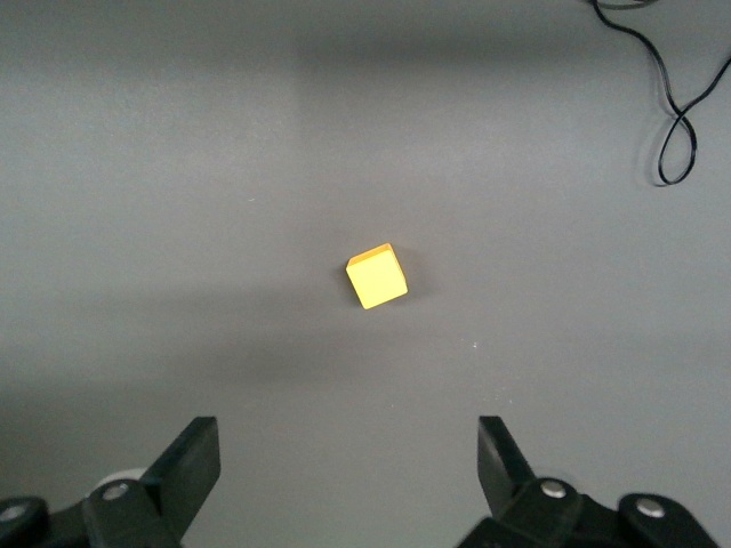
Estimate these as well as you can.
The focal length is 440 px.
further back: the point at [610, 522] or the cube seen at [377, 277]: the cube seen at [377, 277]
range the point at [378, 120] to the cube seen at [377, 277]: 6.7 inches
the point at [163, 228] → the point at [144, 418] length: 9.8 inches
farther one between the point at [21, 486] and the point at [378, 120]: the point at [21, 486]
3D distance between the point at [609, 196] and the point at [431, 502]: 17.4 inches
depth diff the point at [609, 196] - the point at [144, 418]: -3.0 inches
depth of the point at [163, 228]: 19.9 inches
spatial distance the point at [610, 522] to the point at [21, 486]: 29.6 inches
